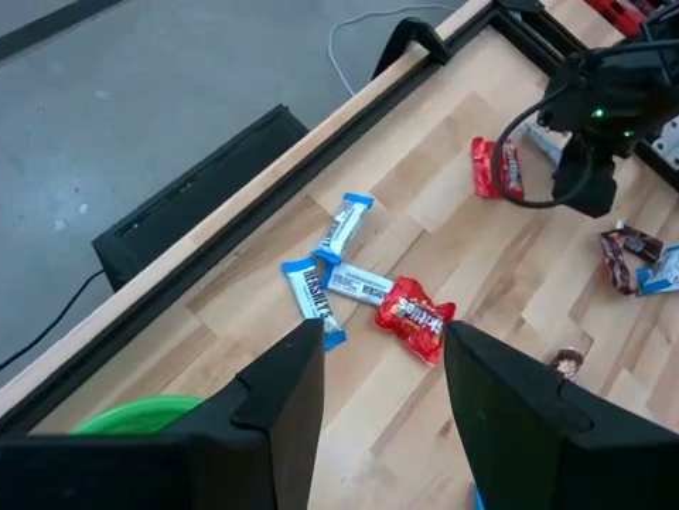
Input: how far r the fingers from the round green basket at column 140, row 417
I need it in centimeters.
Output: 23.4
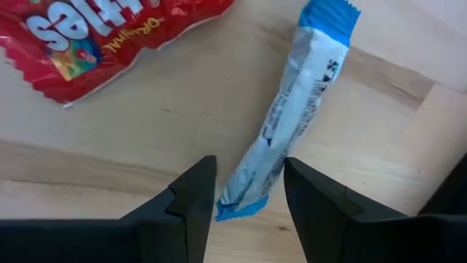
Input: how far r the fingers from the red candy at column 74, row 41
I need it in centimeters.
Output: 8.3
